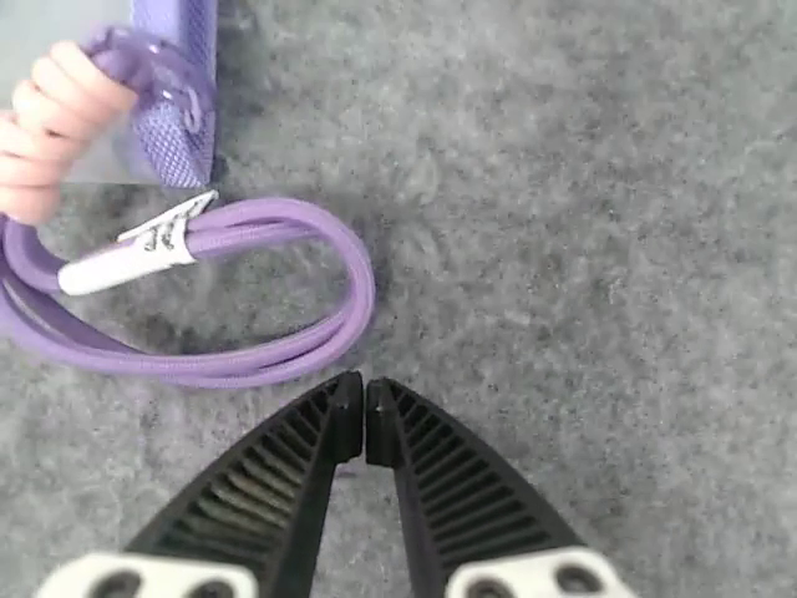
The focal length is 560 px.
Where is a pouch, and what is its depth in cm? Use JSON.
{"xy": [174, 117], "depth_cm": 12.1}
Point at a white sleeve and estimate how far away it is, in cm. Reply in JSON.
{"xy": [102, 270], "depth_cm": 11.9}
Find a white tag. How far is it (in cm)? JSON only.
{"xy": [158, 228], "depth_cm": 11.9}
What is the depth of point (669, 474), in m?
0.138
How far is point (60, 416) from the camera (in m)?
0.133
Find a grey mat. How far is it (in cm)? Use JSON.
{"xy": [573, 187], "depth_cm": 14.8}
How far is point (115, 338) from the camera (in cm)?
13.6
